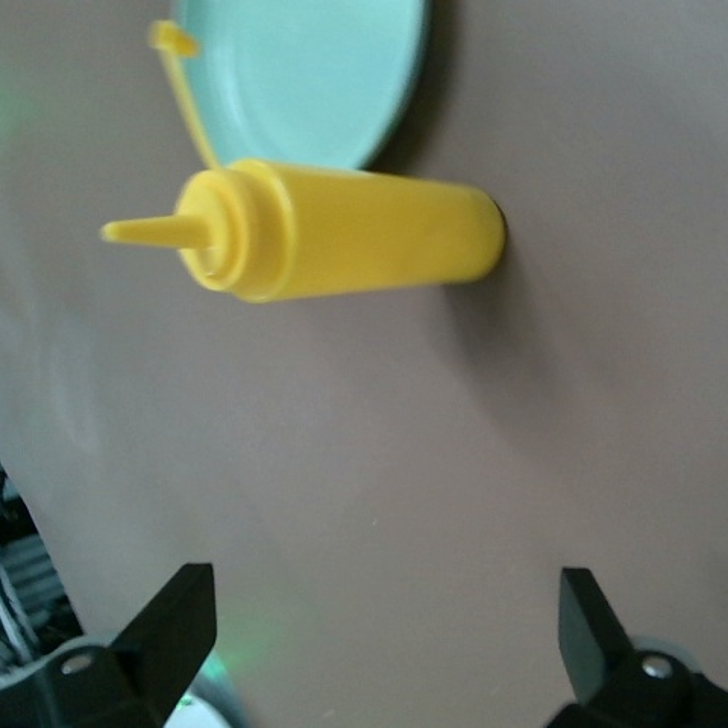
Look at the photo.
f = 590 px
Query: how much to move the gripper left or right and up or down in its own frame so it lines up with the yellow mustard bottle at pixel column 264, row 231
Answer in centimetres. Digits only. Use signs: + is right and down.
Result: (-4.0, -9.8)
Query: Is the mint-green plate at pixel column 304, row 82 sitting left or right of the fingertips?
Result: left
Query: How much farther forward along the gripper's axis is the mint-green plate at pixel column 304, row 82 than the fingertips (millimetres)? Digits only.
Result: 207
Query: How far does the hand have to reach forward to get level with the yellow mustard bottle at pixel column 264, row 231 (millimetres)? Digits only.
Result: 26
